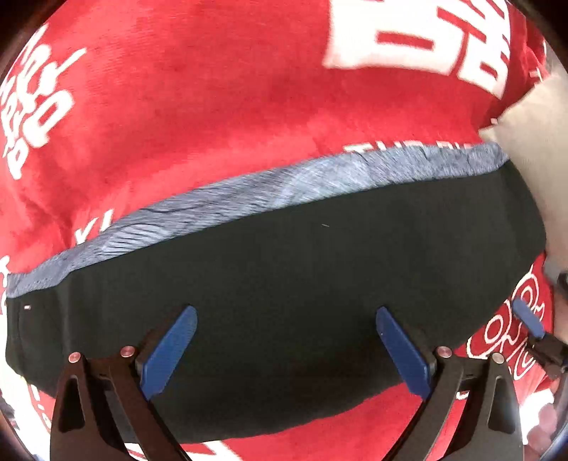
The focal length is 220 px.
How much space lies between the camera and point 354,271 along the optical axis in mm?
133

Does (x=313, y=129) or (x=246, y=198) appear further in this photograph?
(x=313, y=129)

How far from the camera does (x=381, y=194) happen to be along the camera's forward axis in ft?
0.49

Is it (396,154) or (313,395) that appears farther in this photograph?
(396,154)

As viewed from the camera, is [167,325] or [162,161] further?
[162,161]

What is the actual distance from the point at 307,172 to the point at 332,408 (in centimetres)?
15.6

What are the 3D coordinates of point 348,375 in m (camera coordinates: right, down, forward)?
(0.036, 0.077, 0.107)

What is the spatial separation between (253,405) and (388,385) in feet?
0.27

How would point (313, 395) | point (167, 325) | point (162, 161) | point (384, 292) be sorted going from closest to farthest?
point (167, 325)
point (313, 395)
point (384, 292)
point (162, 161)

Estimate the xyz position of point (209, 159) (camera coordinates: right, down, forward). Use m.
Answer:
(-0.071, -0.079, 0.186)

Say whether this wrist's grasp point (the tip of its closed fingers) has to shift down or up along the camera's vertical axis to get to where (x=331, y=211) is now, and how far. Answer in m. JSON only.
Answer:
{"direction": "up", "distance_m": 0.057}

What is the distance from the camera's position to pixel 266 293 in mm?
132

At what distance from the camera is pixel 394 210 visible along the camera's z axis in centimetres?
14.6

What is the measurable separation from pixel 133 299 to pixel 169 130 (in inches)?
5.73

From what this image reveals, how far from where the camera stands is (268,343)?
120 mm

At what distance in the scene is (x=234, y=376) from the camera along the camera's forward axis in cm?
11.3

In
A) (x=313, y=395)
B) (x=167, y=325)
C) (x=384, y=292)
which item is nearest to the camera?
(x=167, y=325)

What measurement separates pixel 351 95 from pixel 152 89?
0.18m

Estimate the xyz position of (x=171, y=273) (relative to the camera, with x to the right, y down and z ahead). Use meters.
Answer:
(-0.083, 0.022, 0.142)

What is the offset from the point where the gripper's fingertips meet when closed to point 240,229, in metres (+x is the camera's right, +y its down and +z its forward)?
(-0.031, -0.044, 0.016)

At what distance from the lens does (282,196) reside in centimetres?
14.9

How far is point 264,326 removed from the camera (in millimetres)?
125

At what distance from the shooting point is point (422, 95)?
17.2 cm

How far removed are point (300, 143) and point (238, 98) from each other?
0.228 ft

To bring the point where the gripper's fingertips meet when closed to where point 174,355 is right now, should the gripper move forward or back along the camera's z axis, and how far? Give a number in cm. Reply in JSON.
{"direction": "back", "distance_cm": 4.9}

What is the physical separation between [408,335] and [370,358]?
0.147 feet

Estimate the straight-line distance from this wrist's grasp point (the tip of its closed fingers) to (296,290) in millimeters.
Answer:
9
